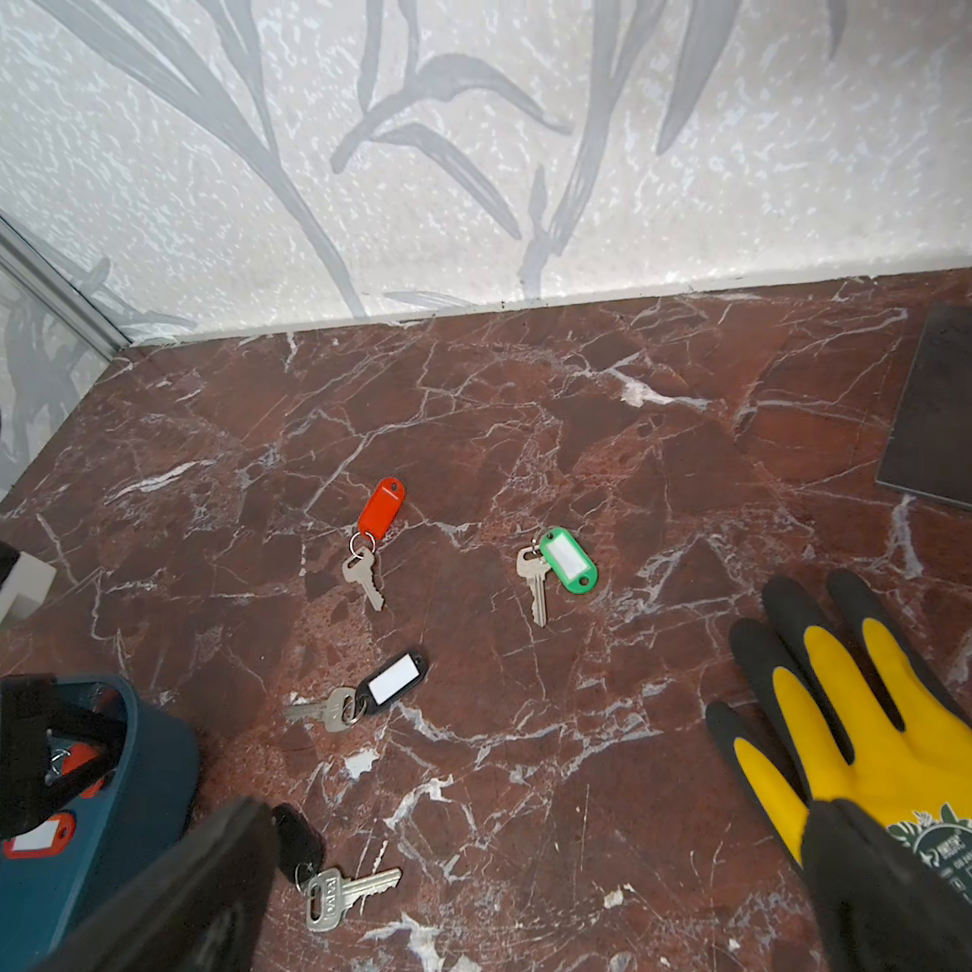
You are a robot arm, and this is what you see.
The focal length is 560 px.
end effector lateral offset to the black tag at (402, 671) ... 8.5 cm left.
the red-tagged key at (385, 502) distance (gripper tips) ... 34.4 cm.
the black tag at (402, 671) distance along gripper axis ... 20.2 cm.
gripper tip distance to the yellow glove ... 20.7 cm.
the green-tagged key at (563, 553) depth estimate ... 35.8 cm.
